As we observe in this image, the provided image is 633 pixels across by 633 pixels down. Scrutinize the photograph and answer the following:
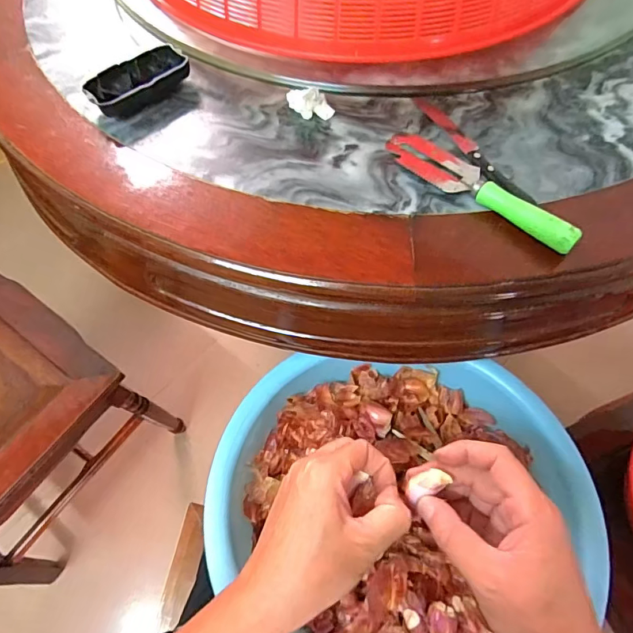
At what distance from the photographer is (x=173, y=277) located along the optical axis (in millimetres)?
461

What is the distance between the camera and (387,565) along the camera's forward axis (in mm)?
430

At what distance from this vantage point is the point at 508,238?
39.5 cm

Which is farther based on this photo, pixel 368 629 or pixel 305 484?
pixel 368 629

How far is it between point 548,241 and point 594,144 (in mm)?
158

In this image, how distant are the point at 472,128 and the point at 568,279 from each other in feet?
0.61

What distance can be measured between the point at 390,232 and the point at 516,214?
10.9 centimetres

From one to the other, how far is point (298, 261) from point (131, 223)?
0.527ft

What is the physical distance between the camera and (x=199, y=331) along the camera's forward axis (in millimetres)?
1205

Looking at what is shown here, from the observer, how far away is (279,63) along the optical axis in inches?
19.74

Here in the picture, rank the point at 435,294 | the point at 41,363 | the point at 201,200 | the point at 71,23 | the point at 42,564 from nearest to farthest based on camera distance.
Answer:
1. the point at 435,294
2. the point at 201,200
3. the point at 71,23
4. the point at 41,363
5. the point at 42,564

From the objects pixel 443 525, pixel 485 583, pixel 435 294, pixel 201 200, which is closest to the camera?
pixel 485 583

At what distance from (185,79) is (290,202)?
20.5cm

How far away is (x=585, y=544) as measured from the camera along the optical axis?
383mm

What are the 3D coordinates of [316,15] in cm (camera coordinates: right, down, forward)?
(0.0, -30.1, 44.7)

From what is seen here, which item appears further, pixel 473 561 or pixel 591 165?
pixel 591 165

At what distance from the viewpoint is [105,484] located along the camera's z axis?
1.02 meters

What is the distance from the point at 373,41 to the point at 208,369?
34.38 inches

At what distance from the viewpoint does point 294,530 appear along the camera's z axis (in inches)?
11.09

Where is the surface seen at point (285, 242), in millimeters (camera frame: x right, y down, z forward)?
(-27, -66, 397)

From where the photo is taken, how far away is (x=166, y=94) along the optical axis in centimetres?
48.3

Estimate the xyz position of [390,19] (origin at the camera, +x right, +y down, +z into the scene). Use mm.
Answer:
(73, -294, 444)

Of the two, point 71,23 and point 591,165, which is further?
point 71,23
